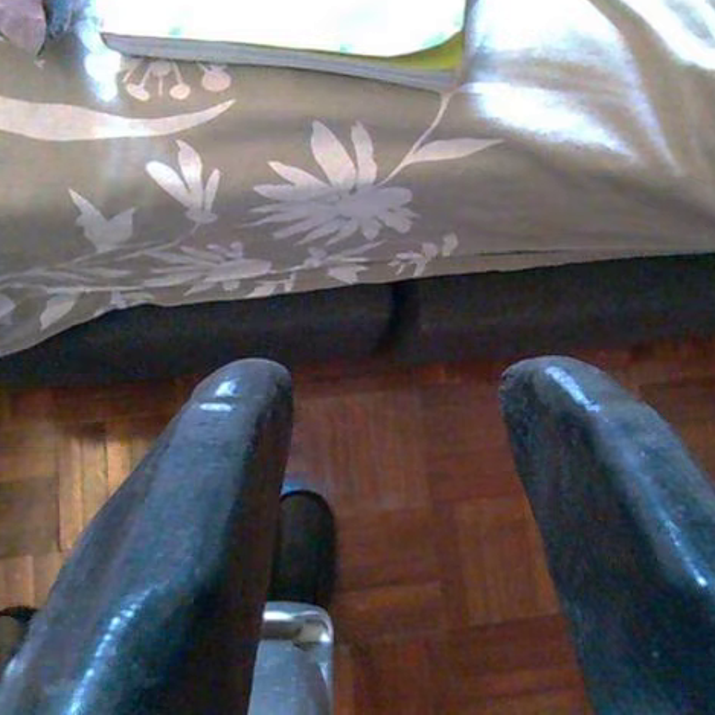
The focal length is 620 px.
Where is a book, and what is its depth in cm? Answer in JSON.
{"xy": [397, 32], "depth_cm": 25.1}
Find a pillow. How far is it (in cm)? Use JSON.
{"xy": [31, 12], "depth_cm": 22.9}
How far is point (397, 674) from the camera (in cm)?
67.0
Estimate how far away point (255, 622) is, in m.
0.074
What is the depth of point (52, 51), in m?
0.249
